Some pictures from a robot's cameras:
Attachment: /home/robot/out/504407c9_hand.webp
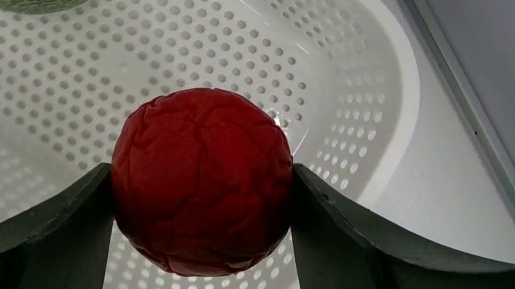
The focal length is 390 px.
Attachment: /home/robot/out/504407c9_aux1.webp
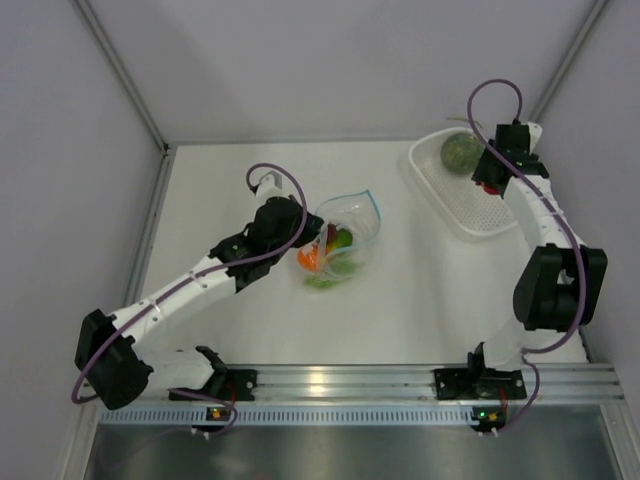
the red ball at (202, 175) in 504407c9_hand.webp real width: 6 centimetres
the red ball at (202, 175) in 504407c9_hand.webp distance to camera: 11 centimetres
